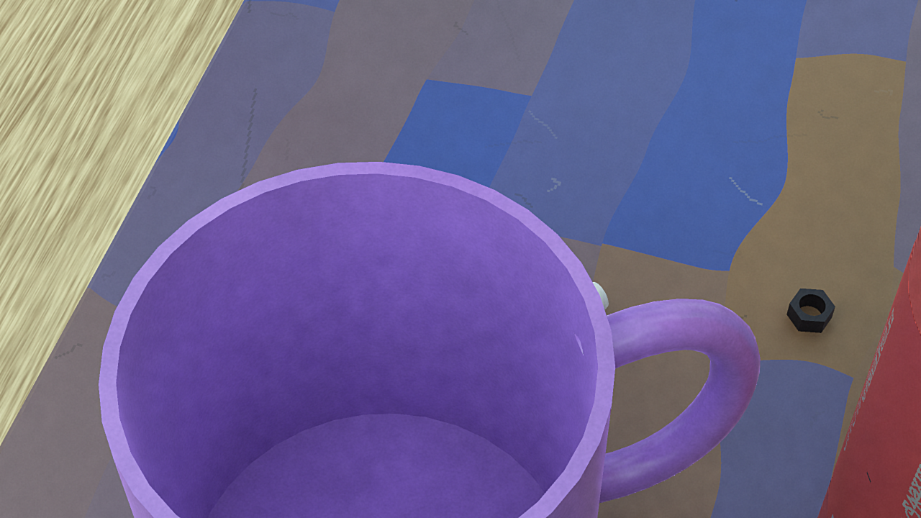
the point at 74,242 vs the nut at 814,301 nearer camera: The nut at 814,301
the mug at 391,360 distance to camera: 36.0 cm
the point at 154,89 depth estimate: 143.2 cm
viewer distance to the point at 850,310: 40.0 cm
